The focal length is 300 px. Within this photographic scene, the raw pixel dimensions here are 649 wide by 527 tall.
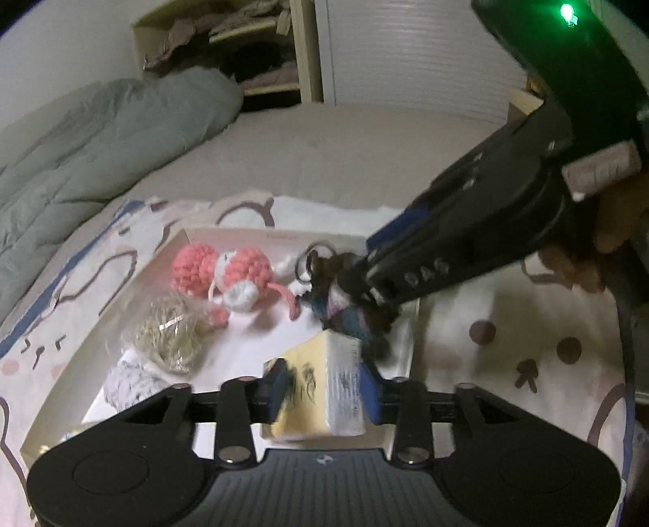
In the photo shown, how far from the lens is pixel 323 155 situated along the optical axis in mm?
582

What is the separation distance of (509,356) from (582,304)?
0.345 ft

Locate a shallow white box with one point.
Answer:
[160, 259]

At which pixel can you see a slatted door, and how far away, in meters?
[405, 56], 0.713 meters

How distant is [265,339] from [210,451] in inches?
4.23

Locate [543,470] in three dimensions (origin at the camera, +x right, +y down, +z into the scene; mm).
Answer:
(48, 38, 44)

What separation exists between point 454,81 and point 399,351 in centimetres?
94.6

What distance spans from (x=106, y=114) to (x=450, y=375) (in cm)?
119.1

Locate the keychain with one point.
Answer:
(345,311)

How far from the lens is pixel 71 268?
0.385 m

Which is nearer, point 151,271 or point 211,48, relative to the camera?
point 151,271

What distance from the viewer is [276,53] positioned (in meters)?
0.938

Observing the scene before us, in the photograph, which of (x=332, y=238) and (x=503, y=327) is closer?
(x=503, y=327)

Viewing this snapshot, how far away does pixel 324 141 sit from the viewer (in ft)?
2.123

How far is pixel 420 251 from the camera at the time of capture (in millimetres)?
101

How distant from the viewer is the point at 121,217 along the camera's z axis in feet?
1.592

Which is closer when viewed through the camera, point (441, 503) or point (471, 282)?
point (441, 503)

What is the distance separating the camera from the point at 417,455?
60 millimetres

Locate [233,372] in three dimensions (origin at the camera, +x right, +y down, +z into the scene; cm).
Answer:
(-7.5, 6.3, 23.7)

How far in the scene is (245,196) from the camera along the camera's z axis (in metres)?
0.392
